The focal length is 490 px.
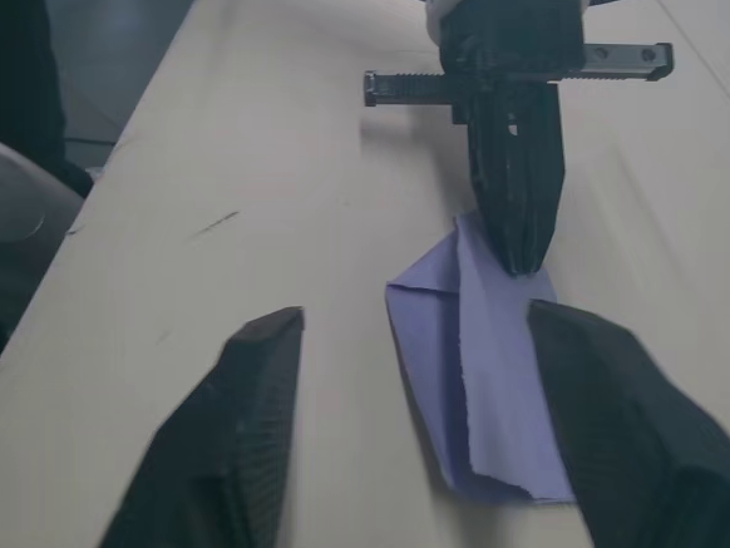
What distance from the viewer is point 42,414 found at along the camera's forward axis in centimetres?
12.7

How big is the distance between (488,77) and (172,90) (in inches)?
5.10

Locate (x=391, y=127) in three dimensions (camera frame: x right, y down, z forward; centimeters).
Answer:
(1.3, -7.0, 23.2)

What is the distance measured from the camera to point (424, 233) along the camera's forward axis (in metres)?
0.195

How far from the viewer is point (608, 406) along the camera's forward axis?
0.223 feet

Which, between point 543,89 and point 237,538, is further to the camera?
point 543,89

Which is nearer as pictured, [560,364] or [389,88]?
[560,364]

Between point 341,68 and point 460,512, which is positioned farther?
point 341,68

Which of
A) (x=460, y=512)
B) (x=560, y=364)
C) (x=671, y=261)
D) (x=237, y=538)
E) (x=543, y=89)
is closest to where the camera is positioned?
(x=237, y=538)

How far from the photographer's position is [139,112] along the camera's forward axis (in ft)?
0.636

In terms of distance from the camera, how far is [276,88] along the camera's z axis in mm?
225

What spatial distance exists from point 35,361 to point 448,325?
0.123 meters

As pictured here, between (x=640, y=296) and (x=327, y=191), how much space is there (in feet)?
0.482

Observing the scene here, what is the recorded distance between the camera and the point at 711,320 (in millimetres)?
221

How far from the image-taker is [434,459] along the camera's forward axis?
0.475ft

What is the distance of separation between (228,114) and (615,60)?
0.153 m

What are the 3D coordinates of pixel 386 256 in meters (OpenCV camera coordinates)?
(0.008, -0.007, 0.184)

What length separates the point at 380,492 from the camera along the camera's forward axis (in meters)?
0.137

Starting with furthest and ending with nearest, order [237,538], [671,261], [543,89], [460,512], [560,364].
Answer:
1. [671,261]
2. [543,89]
3. [460,512]
4. [560,364]
5. [237,538]

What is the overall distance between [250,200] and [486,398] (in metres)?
0.108

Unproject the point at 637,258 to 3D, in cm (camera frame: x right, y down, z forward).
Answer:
(13.1, -0.7, 23.1)

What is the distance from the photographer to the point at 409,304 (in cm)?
17.1
